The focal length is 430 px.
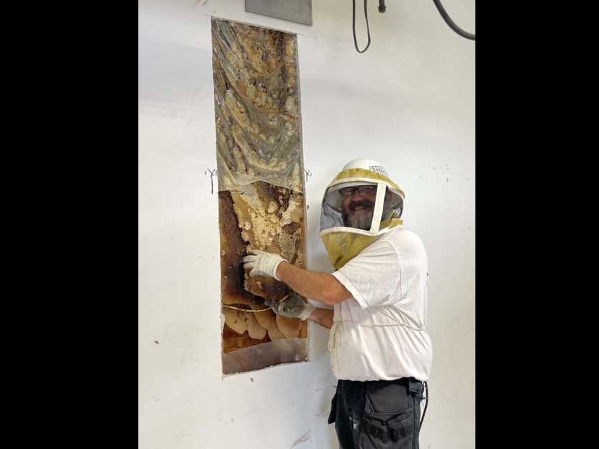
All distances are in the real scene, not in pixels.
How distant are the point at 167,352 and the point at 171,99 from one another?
3.07ft

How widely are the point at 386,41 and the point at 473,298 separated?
57.9 inches

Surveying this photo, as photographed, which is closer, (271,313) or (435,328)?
(271,313)

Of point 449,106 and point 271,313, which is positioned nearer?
point 271,313

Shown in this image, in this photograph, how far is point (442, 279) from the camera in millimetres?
2298

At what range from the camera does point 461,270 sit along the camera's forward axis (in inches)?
92.9

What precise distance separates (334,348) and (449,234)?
101cm

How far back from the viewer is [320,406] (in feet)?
6.27

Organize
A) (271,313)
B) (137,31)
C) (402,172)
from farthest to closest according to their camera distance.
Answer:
(402,172) → (271,313) → (137,31)

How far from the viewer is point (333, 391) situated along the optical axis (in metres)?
1.95

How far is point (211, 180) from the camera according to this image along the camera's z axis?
5.49ft

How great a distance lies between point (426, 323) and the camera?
226 cm

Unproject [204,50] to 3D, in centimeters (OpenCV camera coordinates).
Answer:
(-37, -69, 169)

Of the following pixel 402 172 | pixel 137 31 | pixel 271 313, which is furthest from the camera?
pixel 402 172

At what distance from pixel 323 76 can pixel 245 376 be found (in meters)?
1.35

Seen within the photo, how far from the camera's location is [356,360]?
63.6 inches

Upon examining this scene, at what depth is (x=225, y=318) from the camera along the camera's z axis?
1.70 meters

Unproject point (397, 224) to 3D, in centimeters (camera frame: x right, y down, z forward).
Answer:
(40, 0, 175)

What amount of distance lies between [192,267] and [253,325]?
365 mm

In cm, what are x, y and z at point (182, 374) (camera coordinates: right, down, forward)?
(-43, 56, 159)

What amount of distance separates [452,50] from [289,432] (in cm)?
214

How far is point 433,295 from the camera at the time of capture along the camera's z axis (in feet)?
7.44

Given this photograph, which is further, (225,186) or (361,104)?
(361,104)
